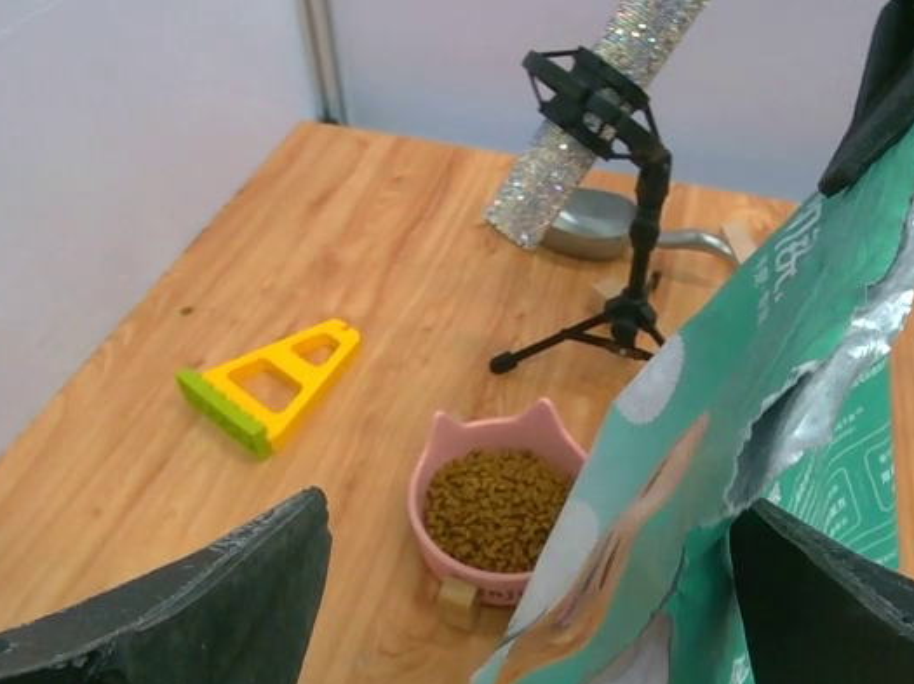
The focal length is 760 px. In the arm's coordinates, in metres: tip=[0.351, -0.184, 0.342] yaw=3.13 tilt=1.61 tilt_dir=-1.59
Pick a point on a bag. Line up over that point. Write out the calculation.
Bag: at (751, 448)
Where the gripper would land: below the image
Offset right in the image ~ 0.037 m
Offset up in the image ~ -0.008 m (measured in the arm's xy plane; from this camera angle, the point appears above the landing spot)
Image right, in the arm's axes = (cos(yaw), sin(yaw)) = (cos(3.13), sin(3.13)) = (-1.000, 0.012)
Image up, in the arm's axes = (-sin(yaw), cos(yaw)) = (-0.012, -1.000)
Move = offset right * image right + offset up * image up = 0.037 * (-1.000, 0.012) + (-0.008) * (-0.012, -1.000) = (-0.037, 0.008) m
Goal = tip + move = (0.351, -0.184) + (-0.037, 0.008) = (0.314, -0.176) m
Distance to move = sqrt((-0.037)**2 + 0.008**2) = 0.038 m
Already lined up (within 0.02 m)? 0.038 >= 0.02, so no
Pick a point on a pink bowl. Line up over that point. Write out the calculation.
Pink bowl: at (535, 432)
Where the gripper would land: below the image
Offset right in the image ~ 0.000 m
Offset up in the image ~ 0.255 m
Image right, in the arm's axes = (cos(yaw), sin(yaw)) = (cos(3.13), sin(3.13)) = (-1.000, 0.012)
Image up, in the arm's axes = (-sin(yaw), cos(yaw)) = (-0.012, -1.000)
Move = offset right * image right + offset up * image up = 0.000 * (-1.000, 0.012) + 0.255 * (-0.012, -1.000) = (-0.003, -0.255) m
Goal = tip + move = (0.351, -0.184) + (-0.003, -0.255) = (0.348, -0.439) m
Distance to move = sqrt((-0.003)**2 + (-0.255)**2) = 0.255 m
Already lined up (within 0.02 m)? 0.255 >= 0.02, so no
